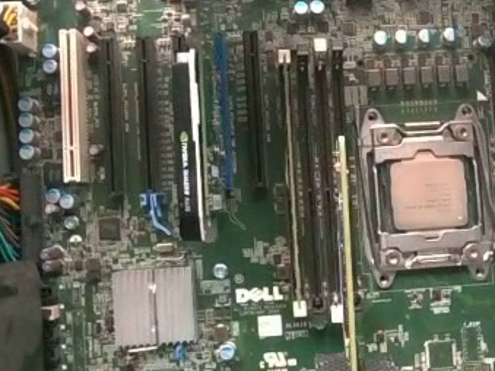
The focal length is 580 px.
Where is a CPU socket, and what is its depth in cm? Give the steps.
Position in the image: (428, 211)
Edge pixels: (420, 121), (433, 267)
Size in pixels = sqrt((433 - 420)^2 + (267 - 121)^2) = 147 px
Actual size ≈ 8.4 cm
Distance from the camera = focal length * actual size / size in pixels = 580 * 8.4 / 147 = 33.1 cm
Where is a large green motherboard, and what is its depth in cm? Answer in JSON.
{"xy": [194, 270], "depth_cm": 32.7}
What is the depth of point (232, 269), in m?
0.330
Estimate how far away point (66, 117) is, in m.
0.316
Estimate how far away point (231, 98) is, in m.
0.337
